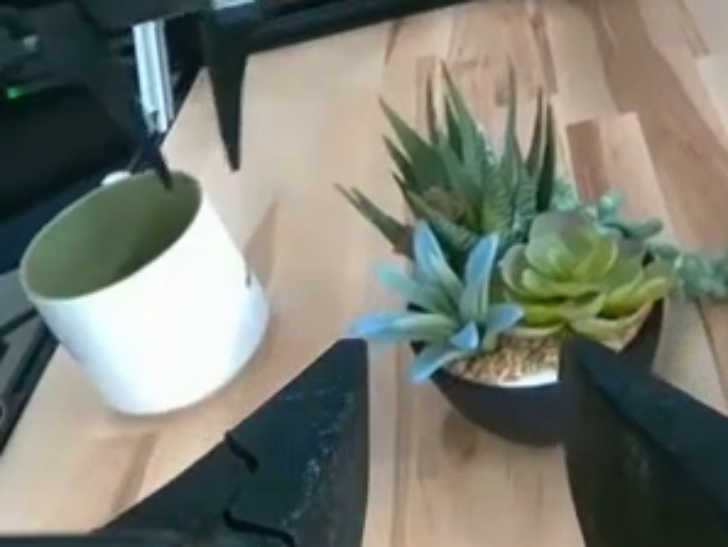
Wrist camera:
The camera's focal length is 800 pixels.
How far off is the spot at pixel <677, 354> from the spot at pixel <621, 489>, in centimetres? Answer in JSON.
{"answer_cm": 28.1}
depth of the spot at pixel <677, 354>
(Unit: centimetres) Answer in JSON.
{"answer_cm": 34.1}
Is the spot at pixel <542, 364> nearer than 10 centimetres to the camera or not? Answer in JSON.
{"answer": false}
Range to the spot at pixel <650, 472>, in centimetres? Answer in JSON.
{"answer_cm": 7.5}
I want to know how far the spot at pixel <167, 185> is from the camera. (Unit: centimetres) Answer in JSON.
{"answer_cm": 40.3}
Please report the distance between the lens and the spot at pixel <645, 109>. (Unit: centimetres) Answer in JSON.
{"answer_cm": 47.9}
